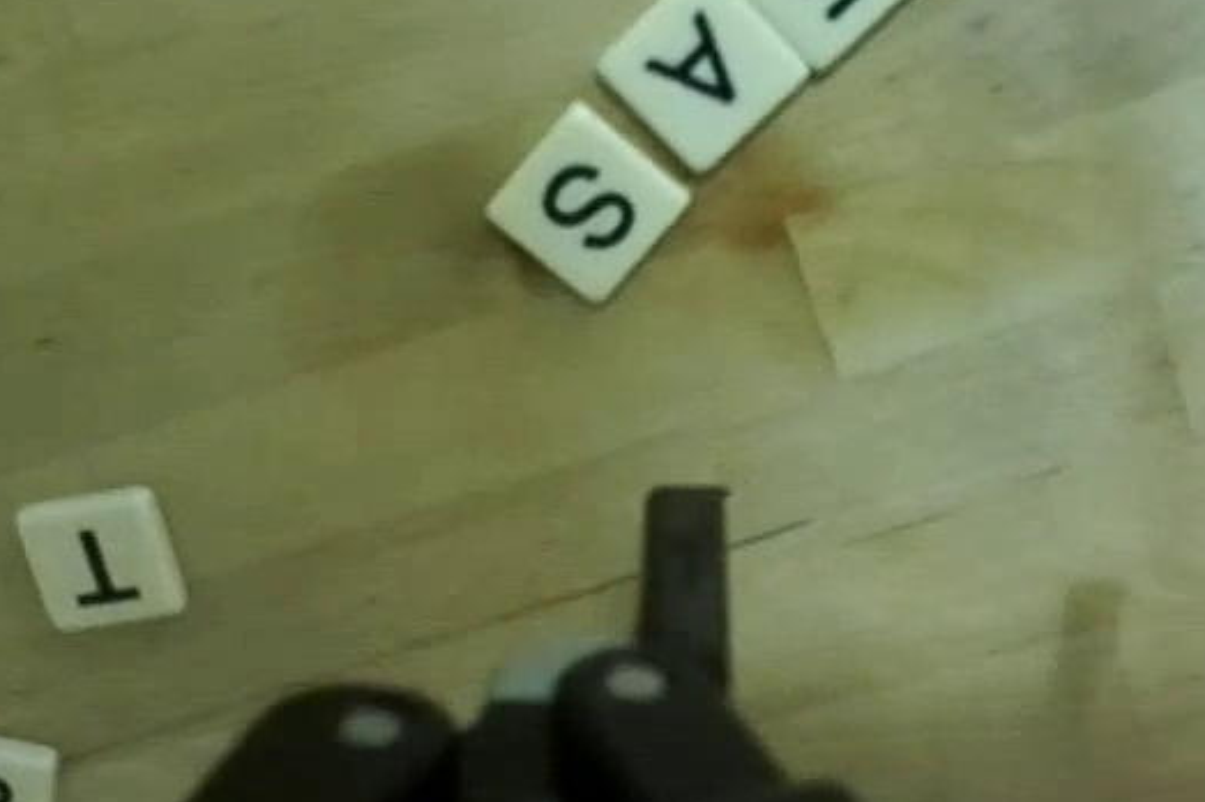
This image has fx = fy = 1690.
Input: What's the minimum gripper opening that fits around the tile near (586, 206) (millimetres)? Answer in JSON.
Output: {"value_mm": 19}
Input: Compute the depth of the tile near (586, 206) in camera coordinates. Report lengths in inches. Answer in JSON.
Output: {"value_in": 8.3}
